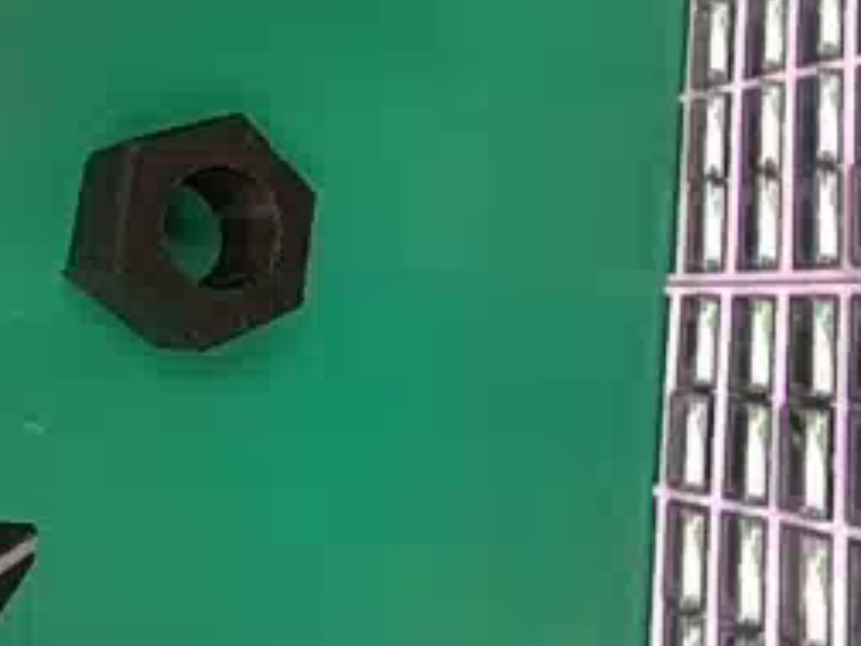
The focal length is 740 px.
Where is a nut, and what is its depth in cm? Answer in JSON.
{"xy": [128, 234], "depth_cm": 26.6}
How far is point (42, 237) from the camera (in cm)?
29.4
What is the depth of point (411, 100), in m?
0.430
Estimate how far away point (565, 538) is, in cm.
51.3
